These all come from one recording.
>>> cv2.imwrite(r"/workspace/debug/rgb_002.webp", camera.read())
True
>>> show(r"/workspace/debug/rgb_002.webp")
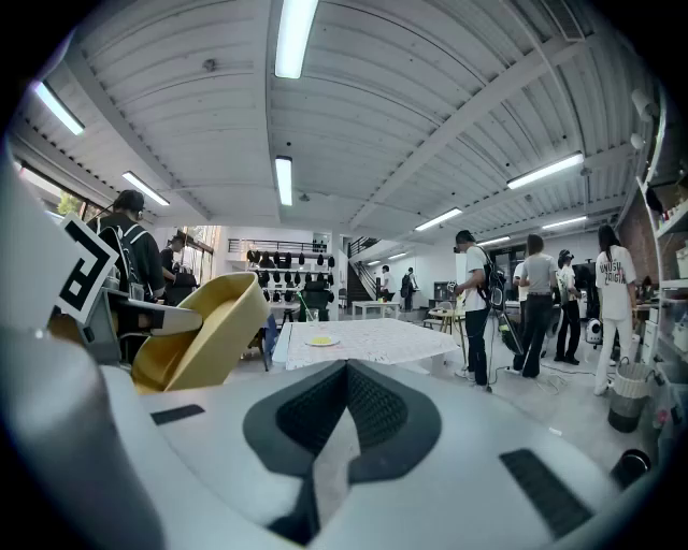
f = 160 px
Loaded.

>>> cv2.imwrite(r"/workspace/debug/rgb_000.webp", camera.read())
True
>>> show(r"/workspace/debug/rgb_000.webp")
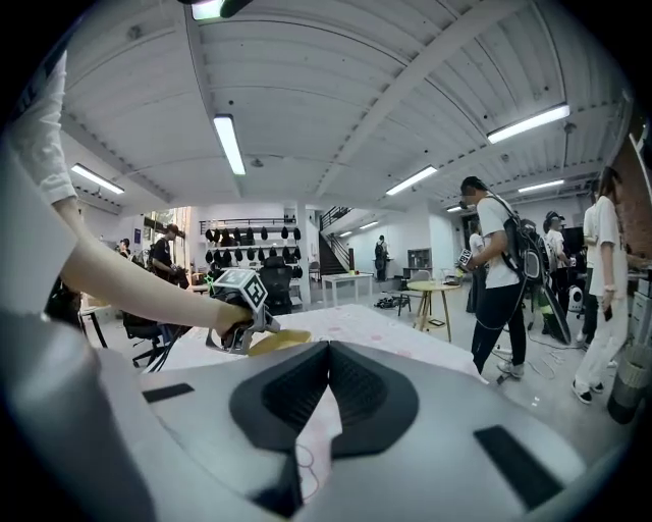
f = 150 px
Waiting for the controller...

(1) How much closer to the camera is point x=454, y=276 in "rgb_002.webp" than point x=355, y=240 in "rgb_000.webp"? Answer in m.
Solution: 2.27 metres
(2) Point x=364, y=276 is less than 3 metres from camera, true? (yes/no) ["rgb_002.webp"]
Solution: no
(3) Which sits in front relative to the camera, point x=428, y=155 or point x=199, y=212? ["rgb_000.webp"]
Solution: point x=428, y=155
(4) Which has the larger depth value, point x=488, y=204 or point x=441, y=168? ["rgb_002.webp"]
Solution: point x=488, y=204
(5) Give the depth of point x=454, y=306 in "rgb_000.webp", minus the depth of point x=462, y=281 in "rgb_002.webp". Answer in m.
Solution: -1.98 metres
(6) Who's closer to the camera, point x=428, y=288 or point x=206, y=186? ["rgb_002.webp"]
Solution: point x=206, y=186
